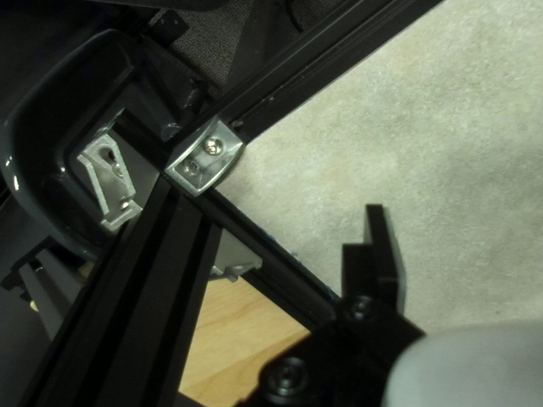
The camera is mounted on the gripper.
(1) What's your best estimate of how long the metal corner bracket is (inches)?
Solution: 1.4
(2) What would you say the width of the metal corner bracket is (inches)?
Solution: 0.9
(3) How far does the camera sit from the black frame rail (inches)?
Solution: 8.1
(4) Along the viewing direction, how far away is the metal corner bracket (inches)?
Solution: 8.9
